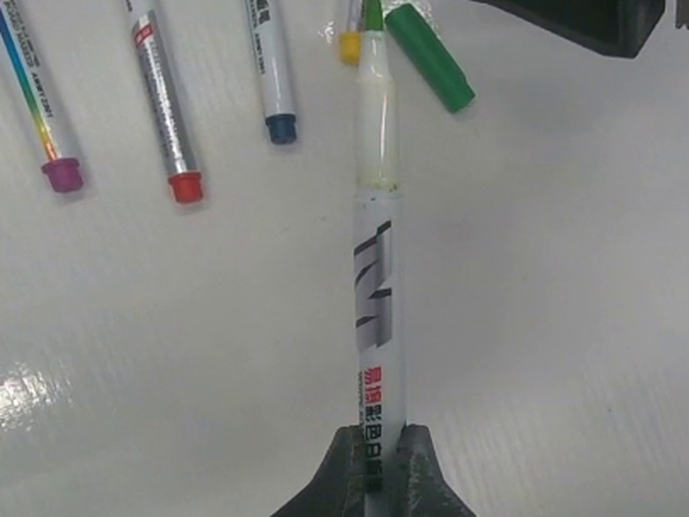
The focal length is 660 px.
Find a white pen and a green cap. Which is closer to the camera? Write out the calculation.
White pen: at (378, 301), depth ≈ 12.9 cm
Green cap: at (405, 24), depth ≈ 23.4 cm
Compare the depths: 12.9 < 23.4
Closer: white pen
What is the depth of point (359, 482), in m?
0.108
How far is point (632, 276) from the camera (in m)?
0.275
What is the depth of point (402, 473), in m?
0.113
